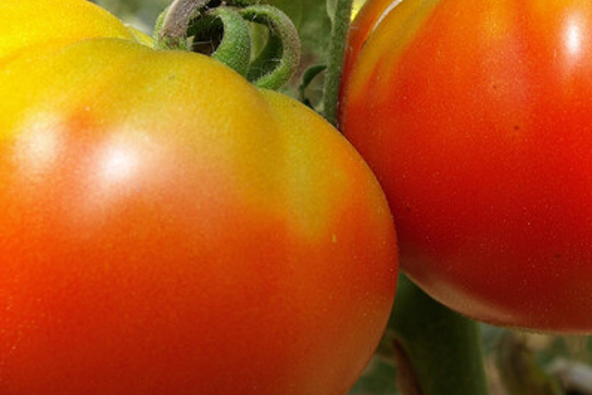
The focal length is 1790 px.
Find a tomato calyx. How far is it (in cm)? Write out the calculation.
Location: (231, 35)
Endpoints: (166, 11), (298, 60)
Span in pixels = sqrt((298 - 166)^2 + (60 - 11)^2) = 141 px
Actual span: about 1.9 cm
Distance from the camera = focal length * actual span / span in pixels = 1790 * 1.9 / 141 = 24.1 cm
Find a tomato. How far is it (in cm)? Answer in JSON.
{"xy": [105, 242], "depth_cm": 21.1}
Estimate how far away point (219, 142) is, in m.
0.22
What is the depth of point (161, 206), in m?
0.21
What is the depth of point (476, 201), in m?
0.23
